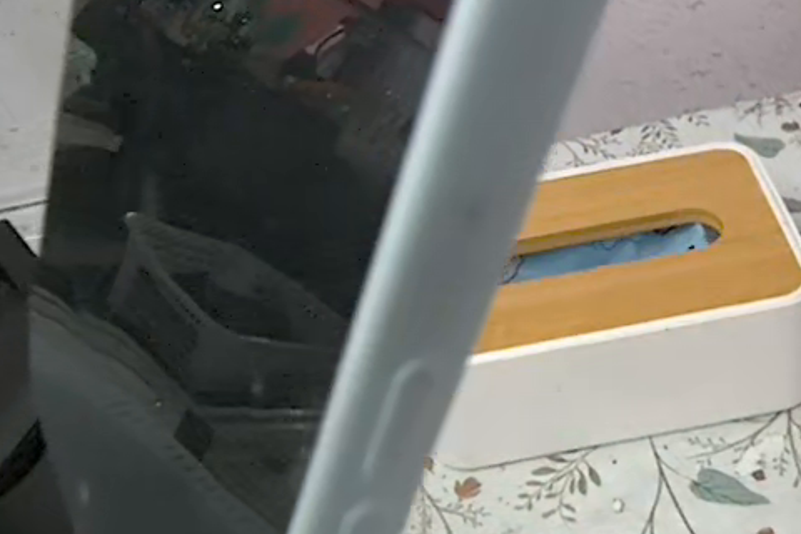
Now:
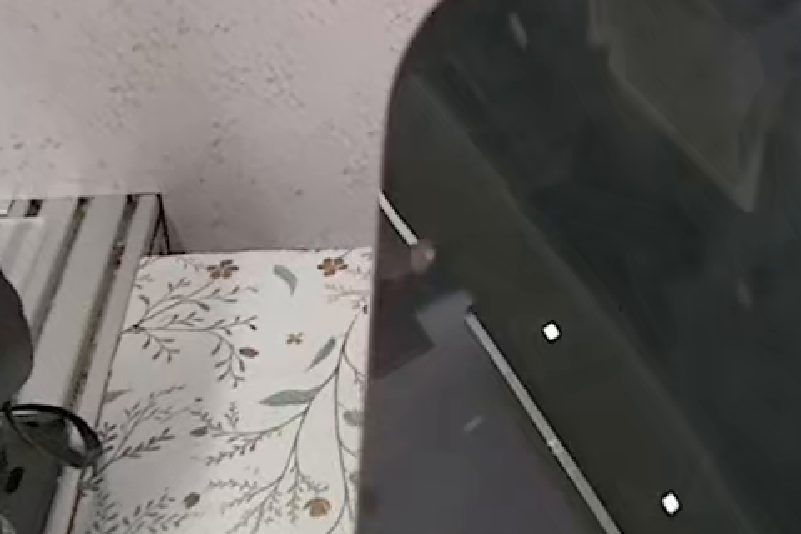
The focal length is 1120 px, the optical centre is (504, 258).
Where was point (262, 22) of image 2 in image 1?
out of view
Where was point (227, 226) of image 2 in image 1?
hidden
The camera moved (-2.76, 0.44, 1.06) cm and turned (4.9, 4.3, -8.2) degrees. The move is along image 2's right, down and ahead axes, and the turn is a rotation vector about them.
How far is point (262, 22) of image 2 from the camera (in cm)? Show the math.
Same point in image 1: out of view, so can't triangulate
Depth by eye: about 68.7 cm
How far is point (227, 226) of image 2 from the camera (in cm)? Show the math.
Same point in image 1: hidden, so can't triangulate
Depth by eye: about 75.6 cm
